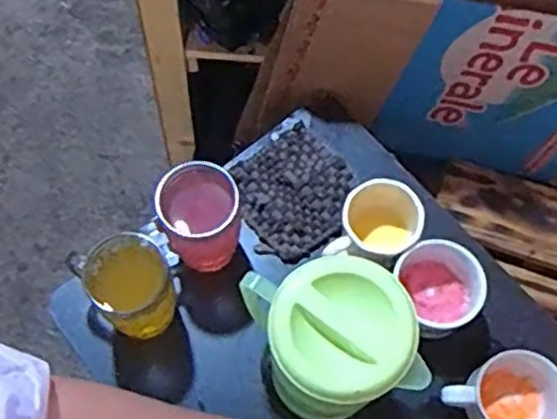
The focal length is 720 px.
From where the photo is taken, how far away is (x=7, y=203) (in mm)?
1590

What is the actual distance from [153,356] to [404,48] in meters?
0.415

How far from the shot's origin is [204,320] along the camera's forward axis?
2.556ft

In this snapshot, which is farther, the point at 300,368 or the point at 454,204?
the point at 454,204

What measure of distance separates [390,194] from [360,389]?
29.1cm

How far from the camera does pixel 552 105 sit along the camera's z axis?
84.2 cm

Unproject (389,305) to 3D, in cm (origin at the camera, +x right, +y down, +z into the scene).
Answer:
(8.3, 7.1, 54.2)

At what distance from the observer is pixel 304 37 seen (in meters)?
0.768

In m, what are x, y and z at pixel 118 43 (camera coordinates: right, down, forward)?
(-0.382, -0.395, 1.724)

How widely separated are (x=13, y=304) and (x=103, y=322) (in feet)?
2.880

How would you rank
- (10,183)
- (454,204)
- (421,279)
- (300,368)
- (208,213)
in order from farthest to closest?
1. (10,183)
2. (454,204)
3. (421,279)
4. (208,213)
5. (300,368)

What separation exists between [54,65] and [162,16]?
0.946 m

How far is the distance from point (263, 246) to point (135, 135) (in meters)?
0.930

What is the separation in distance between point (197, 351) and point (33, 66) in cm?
116.9

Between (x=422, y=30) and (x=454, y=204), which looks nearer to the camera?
(x=422, y=30)

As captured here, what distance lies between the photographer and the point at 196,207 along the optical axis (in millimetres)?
678

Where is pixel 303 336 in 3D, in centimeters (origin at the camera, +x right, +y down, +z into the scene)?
(1.9, 9.5, 53.8)

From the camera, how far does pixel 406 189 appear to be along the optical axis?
2.348ft

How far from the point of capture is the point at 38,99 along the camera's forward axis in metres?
1.699

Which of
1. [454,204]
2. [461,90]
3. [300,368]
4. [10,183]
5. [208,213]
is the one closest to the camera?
[300,368]

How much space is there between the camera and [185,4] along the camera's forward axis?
82.6cm

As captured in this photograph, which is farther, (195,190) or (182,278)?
(182,278)

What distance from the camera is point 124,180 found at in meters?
1.578
